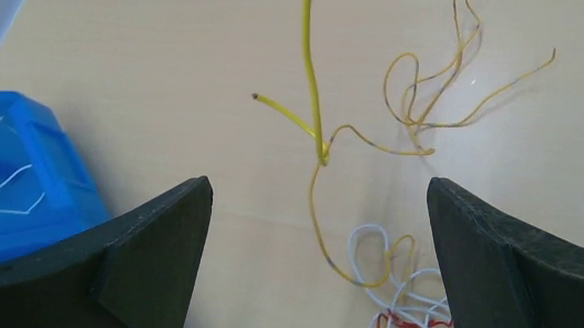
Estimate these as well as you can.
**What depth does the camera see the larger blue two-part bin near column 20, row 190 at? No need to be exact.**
Its depth is about 376 millimeters.

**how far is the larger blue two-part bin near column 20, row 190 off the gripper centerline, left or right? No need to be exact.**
Just about 270 millimeters left.

